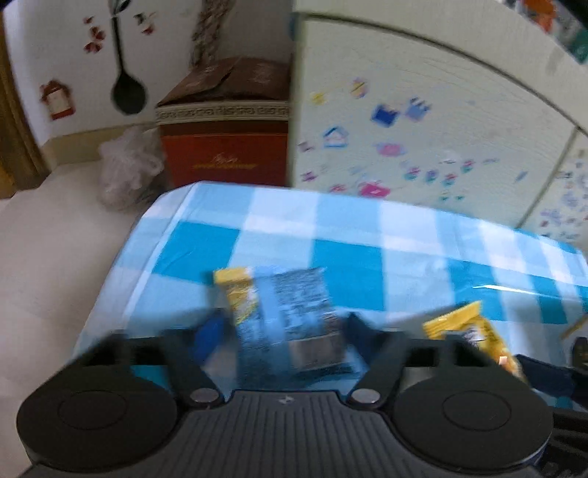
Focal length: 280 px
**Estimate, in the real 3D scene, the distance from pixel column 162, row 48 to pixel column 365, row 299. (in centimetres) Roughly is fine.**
The straight-line distance between pixel column 162, row 48 and pixel column 365, row 299 is 74 cm.

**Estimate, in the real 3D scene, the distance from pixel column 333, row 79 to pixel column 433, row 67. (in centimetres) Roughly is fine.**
The straight-line distance between pixel column 333, row 79 and pixel column 433, row 67 is 7 cm.

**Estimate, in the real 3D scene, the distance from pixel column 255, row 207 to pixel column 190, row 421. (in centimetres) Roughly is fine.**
The straight-line distance between pixel column 255, row 207 and pixel column 190, row 421 is 19 cm.

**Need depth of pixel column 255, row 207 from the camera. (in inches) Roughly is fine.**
The camera is separated from pixel column 255, row 207 by 9 in.

